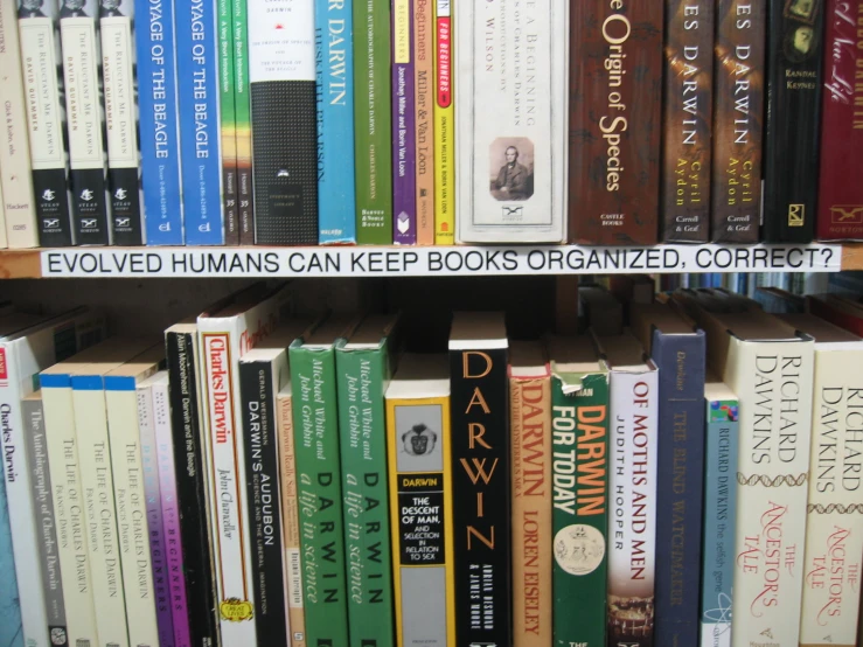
### Before I do anything, I need to know how wide the green book spine seen at (364, 493) is. In meters, please. Roughly is fine.
0.03 meters

### What's the distance between the green book spine seen at (364, 493) and the white book seen at (229, 447), in meters? Roughly is fine.
0.10 meters

### The black book spine seen at (263, 501) is how far from the white label strip seen at (427, 262), in meters? Roughly is fine.
0.20 meters

### I want to know how far the black book spine seen at (263, 501) is from the camera. In meters, please. Roughly is fine.
0.81 meters

### Please tell me how long the white book seen at (229, 447) is. In meters, please. Roughly is fine.
0.24 meters

### Is the white label strip seen at (427, 262) more than 0.03 meters wide, edge to edge? Write 1 for yes and 0 for no.
0

